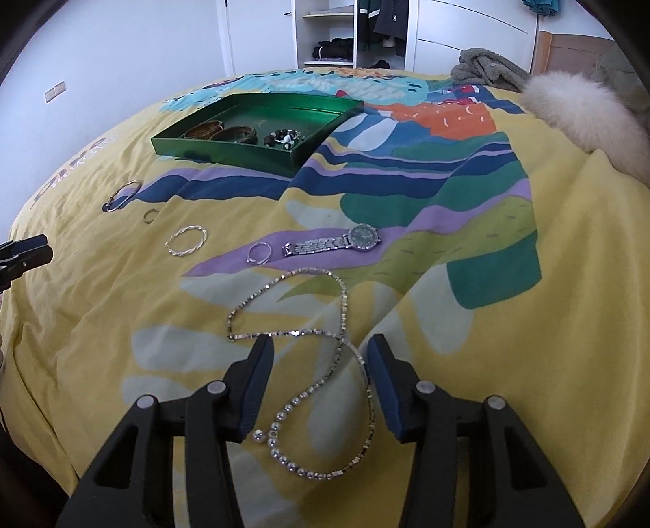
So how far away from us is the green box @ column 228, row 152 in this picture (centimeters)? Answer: I'd say 26.1 centimeters.
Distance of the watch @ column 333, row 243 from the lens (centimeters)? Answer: Around 18.8 centimeters.
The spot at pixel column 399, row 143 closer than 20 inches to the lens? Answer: Yes
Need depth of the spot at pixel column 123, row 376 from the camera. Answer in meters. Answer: The spot at pixel column 123, row 376 sits about 0.125 meters away.
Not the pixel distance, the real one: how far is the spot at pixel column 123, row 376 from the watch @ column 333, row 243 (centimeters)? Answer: Around 19.1 centimeters, point to point.
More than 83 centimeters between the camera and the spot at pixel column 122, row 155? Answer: No
